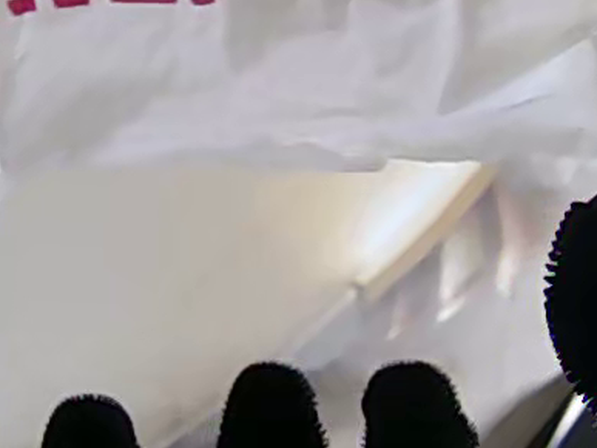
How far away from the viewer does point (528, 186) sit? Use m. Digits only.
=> 0.852
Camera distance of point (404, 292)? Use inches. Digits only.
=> 28.4
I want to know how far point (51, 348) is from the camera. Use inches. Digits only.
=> 18.5
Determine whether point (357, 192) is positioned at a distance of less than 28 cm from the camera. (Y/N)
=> N.
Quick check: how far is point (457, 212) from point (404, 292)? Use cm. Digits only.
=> 9.3
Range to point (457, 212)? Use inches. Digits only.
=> 29.8
